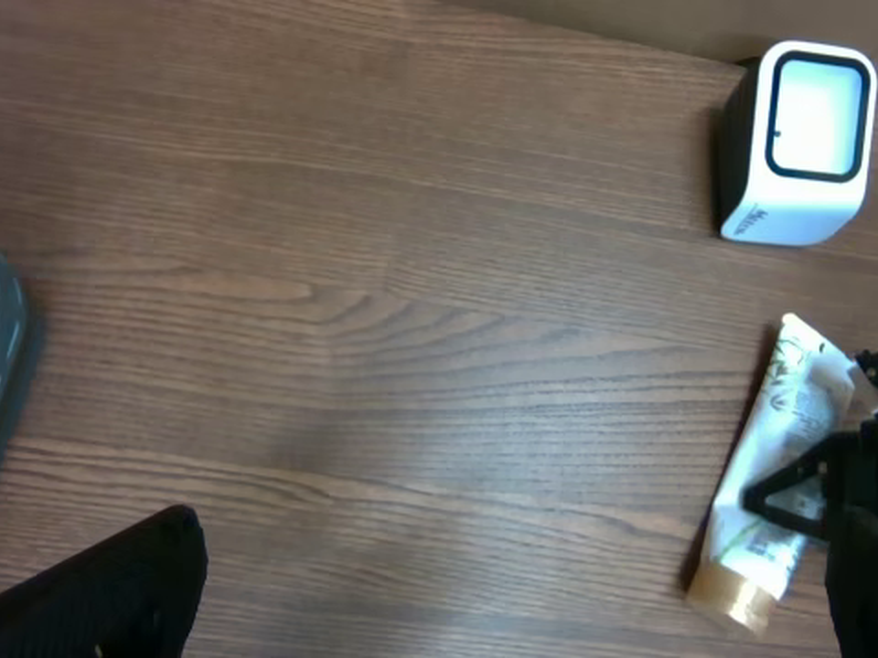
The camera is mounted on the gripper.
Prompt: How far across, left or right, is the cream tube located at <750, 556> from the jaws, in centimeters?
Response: Looks like 15.3 cm to the right.

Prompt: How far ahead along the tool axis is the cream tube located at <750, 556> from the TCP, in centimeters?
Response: Approximately 20.3 cm.

